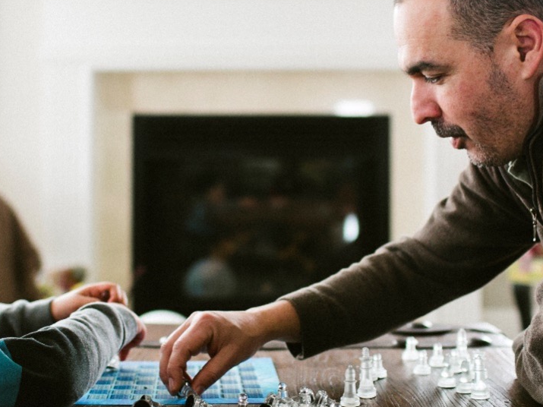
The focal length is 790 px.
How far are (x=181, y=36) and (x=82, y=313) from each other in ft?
8.95

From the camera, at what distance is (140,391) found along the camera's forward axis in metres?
1.08

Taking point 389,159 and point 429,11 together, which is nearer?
point 429,11

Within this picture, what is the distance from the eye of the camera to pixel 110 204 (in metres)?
3.92

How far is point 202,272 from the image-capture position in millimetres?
3870

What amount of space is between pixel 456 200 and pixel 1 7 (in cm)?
311

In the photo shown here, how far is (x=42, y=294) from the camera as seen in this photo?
3.17 m

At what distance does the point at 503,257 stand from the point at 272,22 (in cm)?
248

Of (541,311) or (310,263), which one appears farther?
(310,263)

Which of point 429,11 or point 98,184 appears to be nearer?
point 429,11

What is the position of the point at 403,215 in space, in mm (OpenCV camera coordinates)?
(653, 57, 3882)

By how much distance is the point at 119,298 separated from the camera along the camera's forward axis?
1.39 m

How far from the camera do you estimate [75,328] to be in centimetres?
104

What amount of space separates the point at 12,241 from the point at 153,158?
0.87 meters

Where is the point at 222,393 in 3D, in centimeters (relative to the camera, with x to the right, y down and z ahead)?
(-6, 25, 106)

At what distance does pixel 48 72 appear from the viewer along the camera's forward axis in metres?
3.73

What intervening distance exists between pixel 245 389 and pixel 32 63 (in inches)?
123

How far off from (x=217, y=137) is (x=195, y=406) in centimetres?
294

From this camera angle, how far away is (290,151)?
3830mm

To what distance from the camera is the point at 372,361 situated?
1160 mm

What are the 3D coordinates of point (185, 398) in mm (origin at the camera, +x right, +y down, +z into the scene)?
(-111, 252, 1043)
